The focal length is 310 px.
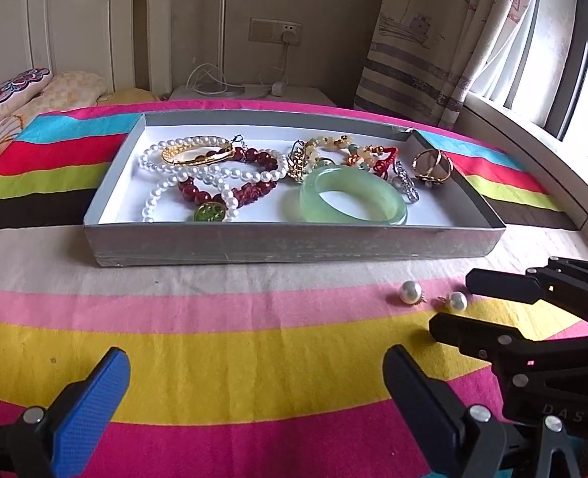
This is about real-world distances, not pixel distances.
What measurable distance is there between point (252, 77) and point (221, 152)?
0.89 m

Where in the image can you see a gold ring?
(433, 166)

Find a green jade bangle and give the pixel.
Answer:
[350,195]

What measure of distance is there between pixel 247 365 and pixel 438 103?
0.71 m

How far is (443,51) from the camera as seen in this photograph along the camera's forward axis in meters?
0.64

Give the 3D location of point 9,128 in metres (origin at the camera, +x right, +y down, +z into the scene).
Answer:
(-0.680, -0.298, 0.474)

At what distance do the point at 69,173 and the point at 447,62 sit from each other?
0.84 meters

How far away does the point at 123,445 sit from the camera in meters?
0.09

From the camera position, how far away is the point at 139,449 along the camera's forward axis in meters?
0.09

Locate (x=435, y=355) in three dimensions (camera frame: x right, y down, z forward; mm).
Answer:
(80, 62, 149)

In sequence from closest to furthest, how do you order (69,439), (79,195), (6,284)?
(69,439), (6,284), (79,195)

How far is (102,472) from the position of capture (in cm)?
7.8

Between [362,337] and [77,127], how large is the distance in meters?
0.38

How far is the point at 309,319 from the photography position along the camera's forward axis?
155mm

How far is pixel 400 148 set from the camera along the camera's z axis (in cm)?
32.5

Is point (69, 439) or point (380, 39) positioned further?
point (380, 39)

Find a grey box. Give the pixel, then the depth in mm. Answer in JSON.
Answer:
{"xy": [288, 245], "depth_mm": 168}

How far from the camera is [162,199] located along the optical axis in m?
0.20

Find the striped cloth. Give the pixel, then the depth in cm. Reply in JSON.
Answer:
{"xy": [208, 350], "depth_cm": 13.2}

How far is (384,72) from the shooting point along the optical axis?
29.23 inches

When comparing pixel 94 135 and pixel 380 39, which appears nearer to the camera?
pixel 94 135
